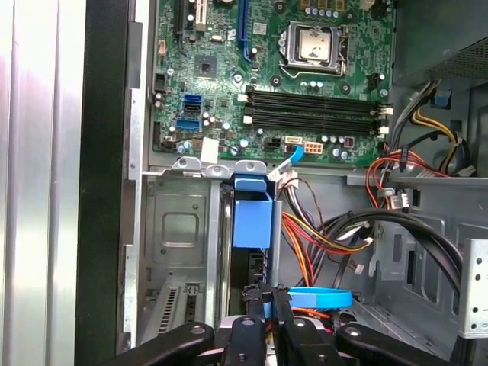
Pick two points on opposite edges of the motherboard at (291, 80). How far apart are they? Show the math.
Real size ≈ 25.1 cm
Opposite edges: (153, 77), (389, 83)
Size in the image = √((389 - 153)² + (83 - 77)²) = 236 px
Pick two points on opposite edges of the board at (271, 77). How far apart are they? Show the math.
Real size ≈ 25.1 cm
Opposite edges: (154, 71), (389, 84)
Size in the image = √((389 - 154)² + (84 - 71)²) = 235 px
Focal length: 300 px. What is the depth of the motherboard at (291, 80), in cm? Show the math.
Distance from the camera = focal length × real size / size in the image = 300 × 25.1 / 236 = 31.9 cm
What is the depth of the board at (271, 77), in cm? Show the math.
Distance from the camera = focal length × real size / size in the image = 300 × 25.1 / 235 = 32.0 cm
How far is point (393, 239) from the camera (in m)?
0.29
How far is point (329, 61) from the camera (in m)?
0.32
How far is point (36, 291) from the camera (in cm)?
30.5
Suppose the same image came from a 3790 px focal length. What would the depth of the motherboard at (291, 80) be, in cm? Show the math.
Distance from the camera = focal length × real size / size in the image = 3790 × 25.1 / 236 = 403.1 cm
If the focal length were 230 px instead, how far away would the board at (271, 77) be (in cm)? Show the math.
Distance from the camera = focal length × real size / size in the image = 230 × 25.1 / 235 = 24.6 cm
